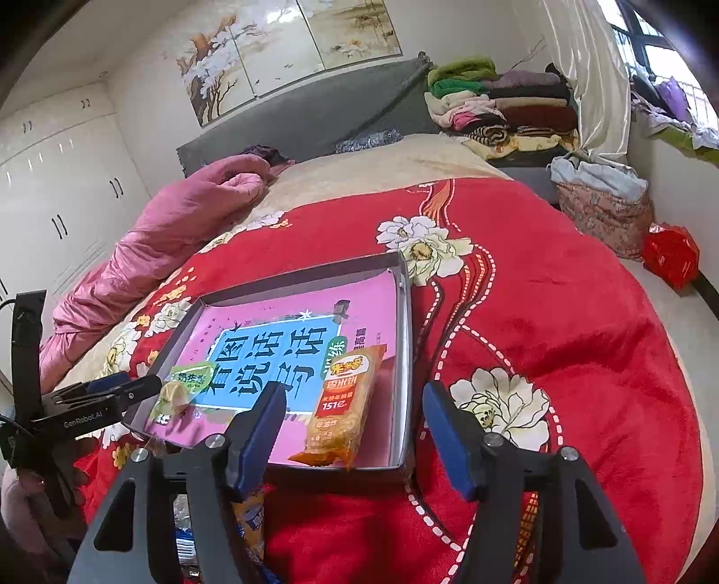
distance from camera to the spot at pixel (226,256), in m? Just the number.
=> 0.537
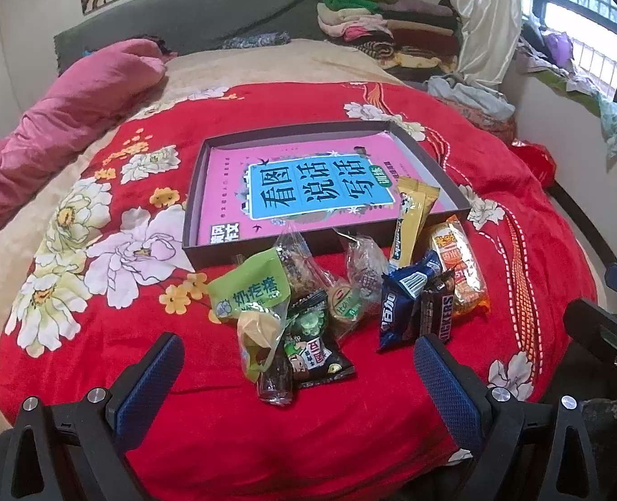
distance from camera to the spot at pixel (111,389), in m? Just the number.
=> 0.063
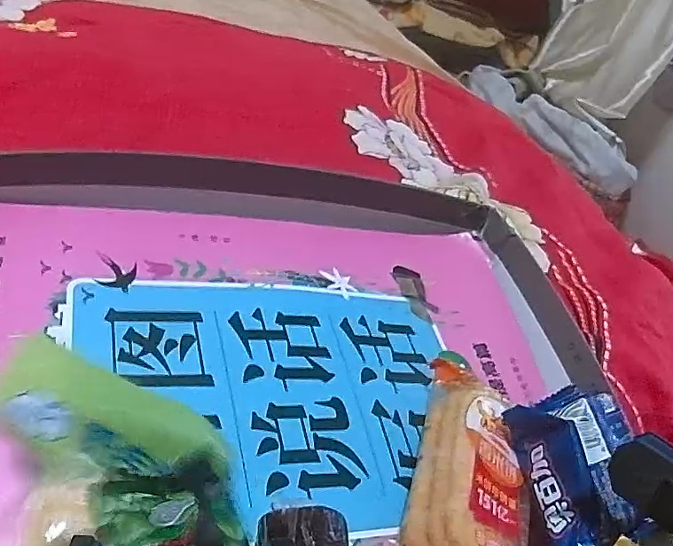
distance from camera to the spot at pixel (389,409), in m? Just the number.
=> 0.213
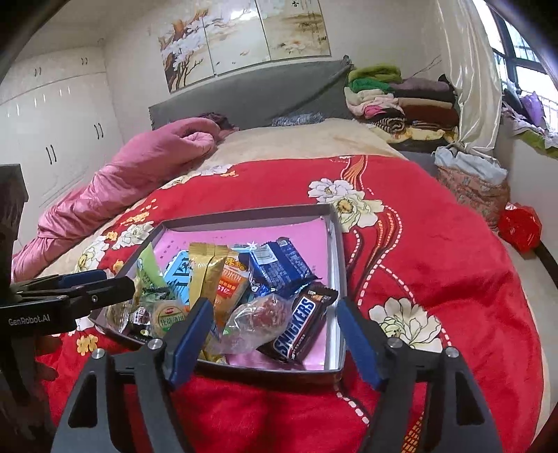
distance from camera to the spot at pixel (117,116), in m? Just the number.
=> 1.889
